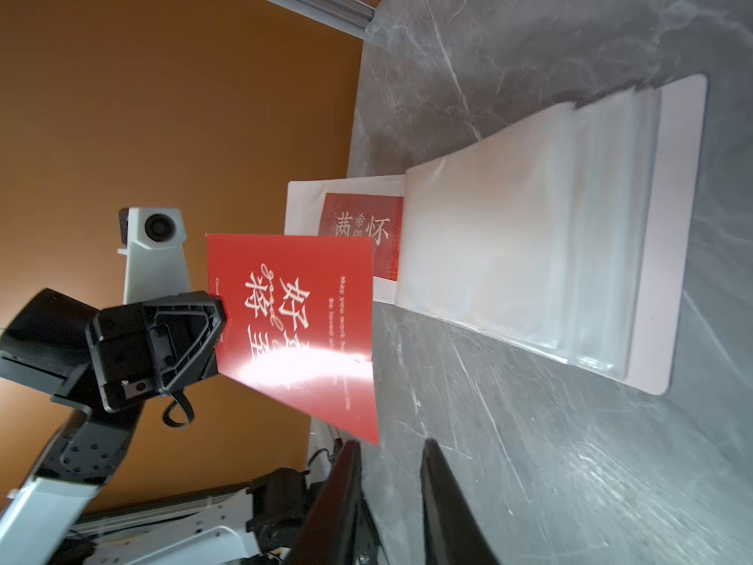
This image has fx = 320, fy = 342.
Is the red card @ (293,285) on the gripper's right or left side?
Pretty sure it's left.
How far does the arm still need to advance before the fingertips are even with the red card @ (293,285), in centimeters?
The red card @ (293,285) is 9.2 centimeters ahead.
